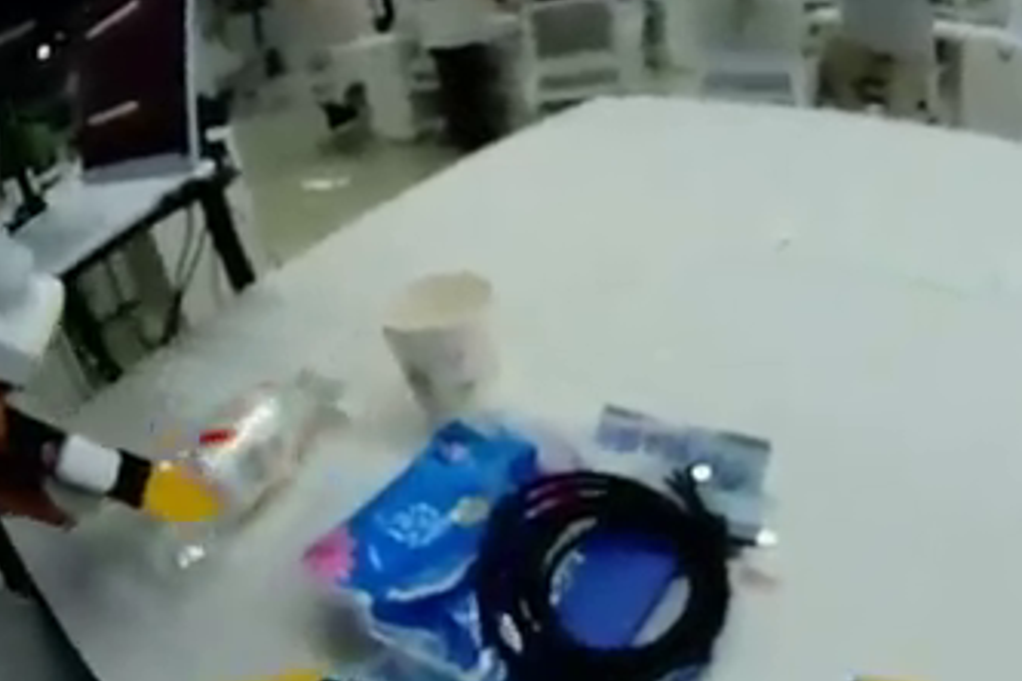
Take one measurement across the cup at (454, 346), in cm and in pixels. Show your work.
Real span ≈ 5.7 cm
Endpoints: (395, 350), (493, 345)
Apparent span = √((493 − 395)² + (350 − 345)²) = 98 px
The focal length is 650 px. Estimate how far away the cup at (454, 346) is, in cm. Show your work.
Distance = focal length × real span / apparent span = 650 × 5.7 / 98 = 37.8 cm
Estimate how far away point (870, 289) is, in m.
0.490
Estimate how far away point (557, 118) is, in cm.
107.4
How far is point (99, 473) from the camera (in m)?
0.251
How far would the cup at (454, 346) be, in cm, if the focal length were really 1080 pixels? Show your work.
Distance = focal length × real span / apparent span = 1080 × 5.7 / 98 = 62.8 cm
